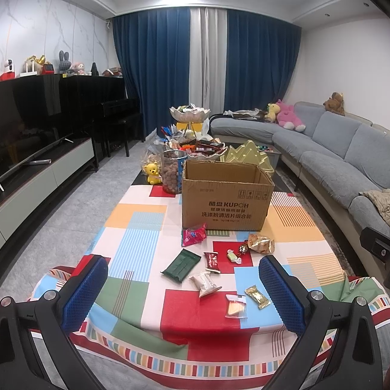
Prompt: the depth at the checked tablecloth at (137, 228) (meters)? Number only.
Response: 0.519

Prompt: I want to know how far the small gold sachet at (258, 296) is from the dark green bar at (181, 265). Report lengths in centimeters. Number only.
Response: 18.3

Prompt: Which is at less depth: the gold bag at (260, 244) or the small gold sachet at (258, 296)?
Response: small gold sachet

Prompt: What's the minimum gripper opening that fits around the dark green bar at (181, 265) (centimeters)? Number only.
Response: 4.7

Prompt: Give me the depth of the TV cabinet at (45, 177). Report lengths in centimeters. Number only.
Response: 105.3

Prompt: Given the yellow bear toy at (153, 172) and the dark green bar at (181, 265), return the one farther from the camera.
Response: yellow bear toy

